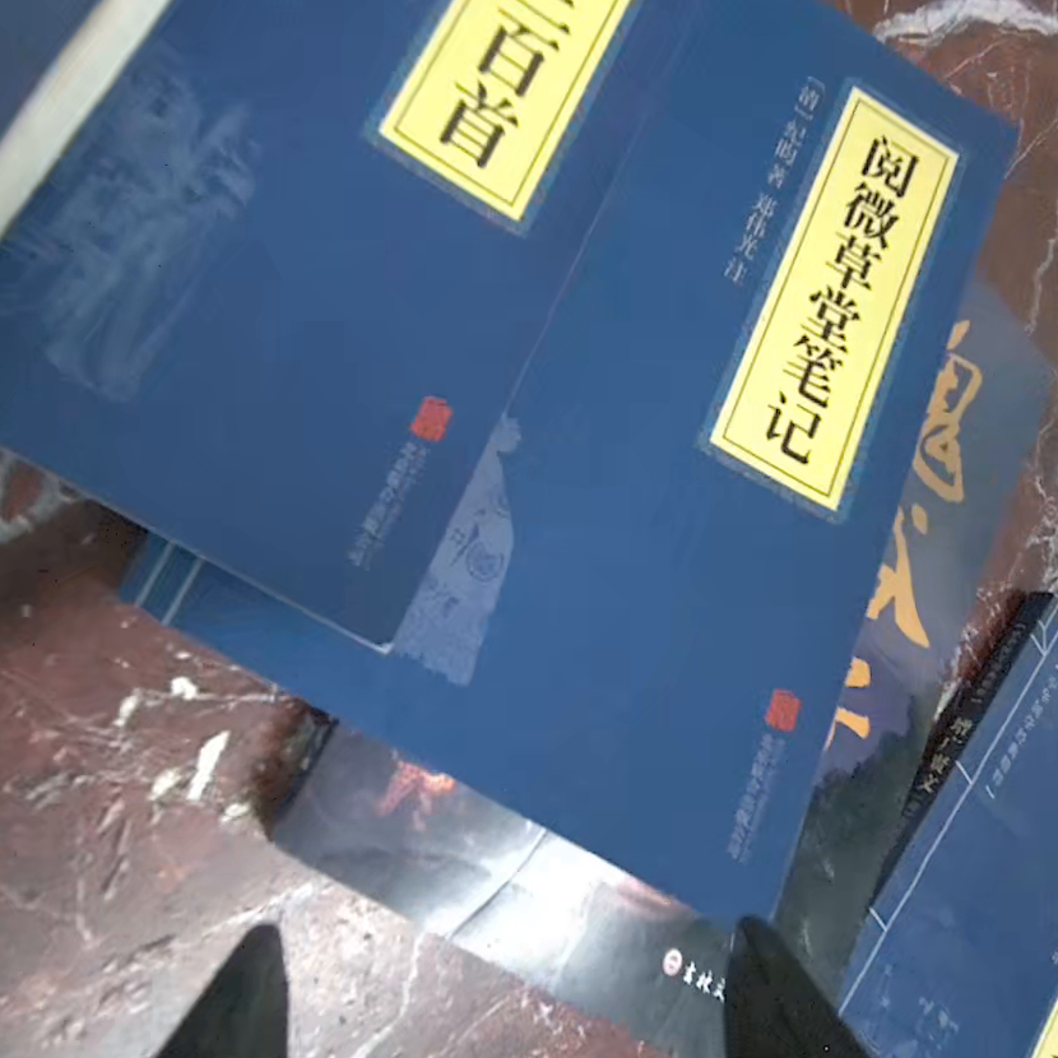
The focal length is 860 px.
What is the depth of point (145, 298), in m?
0.143
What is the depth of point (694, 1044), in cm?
19.4
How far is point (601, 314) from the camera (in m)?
0.174
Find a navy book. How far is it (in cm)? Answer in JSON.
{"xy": [613, 673], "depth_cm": 16.4}
